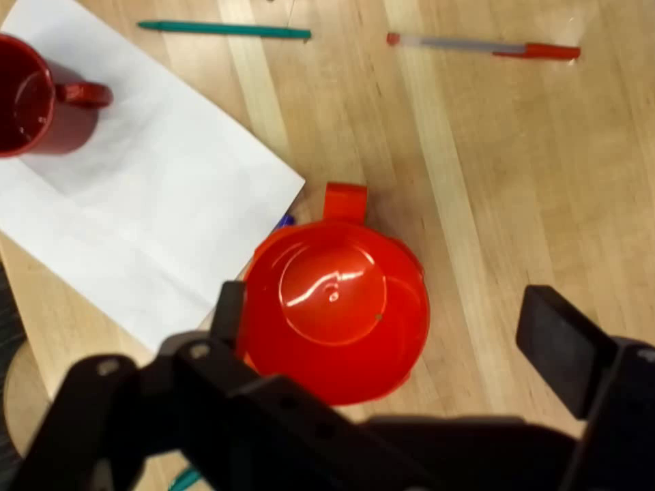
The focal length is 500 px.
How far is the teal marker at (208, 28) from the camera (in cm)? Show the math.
True span ≈ 14.8 cm
Endpoints: (137, 24), (310, 34)
Span in the image = sqrt((310 - 137)^2 + (34 - 24)^2) = 173 px
Distance from the camera = focal length * true span / span in the image = 500 * 14.8 / 173 = 42.8 cm
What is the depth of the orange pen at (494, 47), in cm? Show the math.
True span ≈ 15.1 cm
Endpoints: (386, 40), (580, 54)
Span in the image = sqrt((580 - 386)^2 + (54 - 40)^2) = 195 px
Distance from the camera = focal length * true span / span in the image = 500 * 15.1 / 195 = 38.7 cm
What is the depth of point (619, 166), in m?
0.41
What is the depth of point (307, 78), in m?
0.42
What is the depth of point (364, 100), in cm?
41.9
